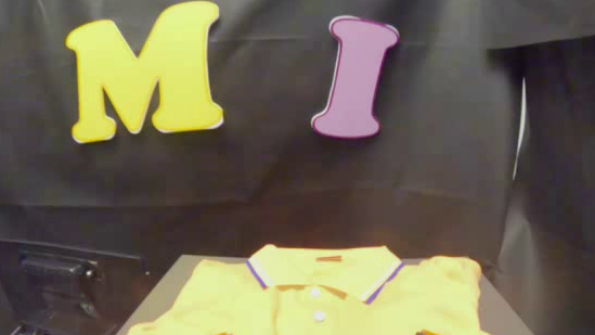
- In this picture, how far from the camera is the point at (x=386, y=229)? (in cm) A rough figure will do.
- Around 73 cm.
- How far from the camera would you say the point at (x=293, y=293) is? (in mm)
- Around 263 mm.
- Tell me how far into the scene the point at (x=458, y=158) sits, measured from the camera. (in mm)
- Around 642 mm.
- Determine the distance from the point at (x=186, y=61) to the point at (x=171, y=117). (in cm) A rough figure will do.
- Around 13 cm.
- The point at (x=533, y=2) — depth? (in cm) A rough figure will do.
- Around 41 cm.
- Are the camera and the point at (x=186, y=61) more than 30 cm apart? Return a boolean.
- True
